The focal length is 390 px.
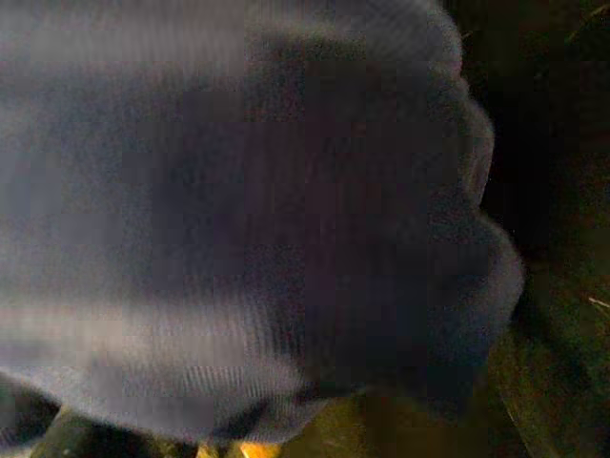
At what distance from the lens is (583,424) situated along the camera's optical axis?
64mm

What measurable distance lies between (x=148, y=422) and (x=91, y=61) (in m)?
0.054

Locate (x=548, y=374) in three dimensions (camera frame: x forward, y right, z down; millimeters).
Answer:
(69, 43, 26)

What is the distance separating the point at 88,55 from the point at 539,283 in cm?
8.0

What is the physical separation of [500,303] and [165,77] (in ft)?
0.192

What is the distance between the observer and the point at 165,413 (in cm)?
5.9

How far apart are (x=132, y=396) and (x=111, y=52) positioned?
0.050 metres

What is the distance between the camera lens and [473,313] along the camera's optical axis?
0.197 feet

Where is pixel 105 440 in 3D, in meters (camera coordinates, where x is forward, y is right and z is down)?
(0.066, -0.035, 0.036)

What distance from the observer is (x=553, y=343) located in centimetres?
6.6

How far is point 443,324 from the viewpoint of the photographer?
6.1 cm

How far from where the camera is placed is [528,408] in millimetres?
74

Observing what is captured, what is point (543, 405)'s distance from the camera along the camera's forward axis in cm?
7.1

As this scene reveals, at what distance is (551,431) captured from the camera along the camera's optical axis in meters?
0.070

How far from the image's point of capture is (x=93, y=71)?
5.3cm

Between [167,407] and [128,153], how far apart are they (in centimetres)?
3.8

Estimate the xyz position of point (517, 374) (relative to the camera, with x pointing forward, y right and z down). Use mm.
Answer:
(73, 39, 27)
